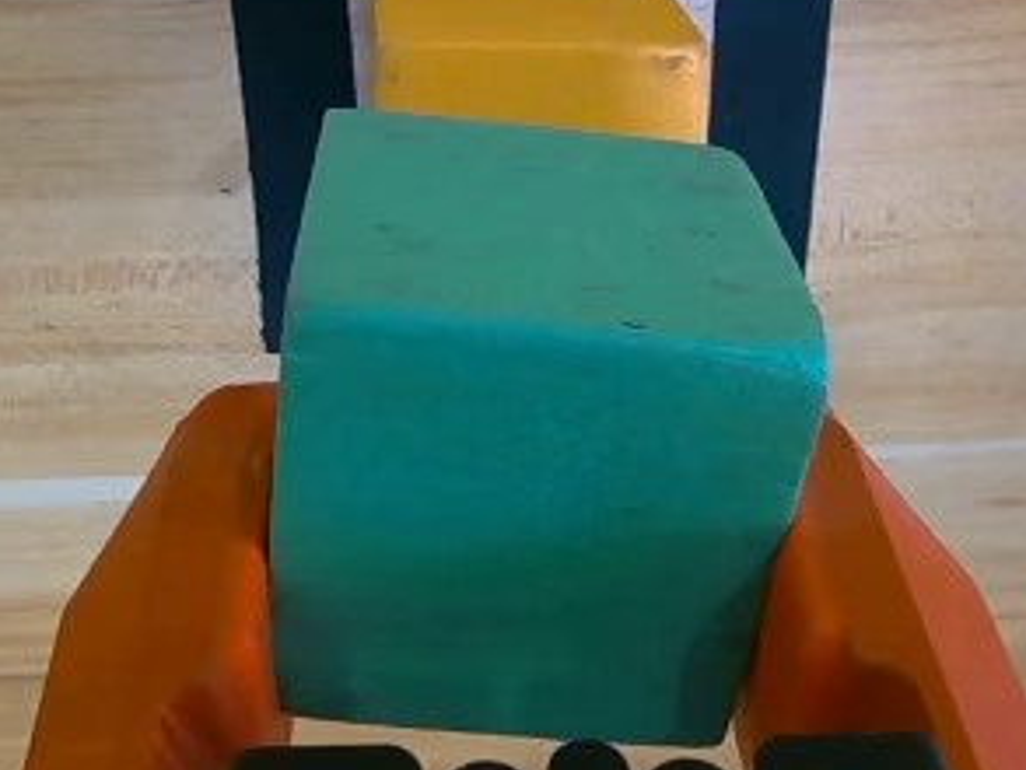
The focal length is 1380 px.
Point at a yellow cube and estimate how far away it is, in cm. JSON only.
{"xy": [520, 43], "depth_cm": 15.8}
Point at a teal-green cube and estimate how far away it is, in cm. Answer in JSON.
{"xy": [558, 341], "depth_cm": 10.3}
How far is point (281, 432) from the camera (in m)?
0.108
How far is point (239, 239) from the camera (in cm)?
25.4
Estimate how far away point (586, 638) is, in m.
0.117
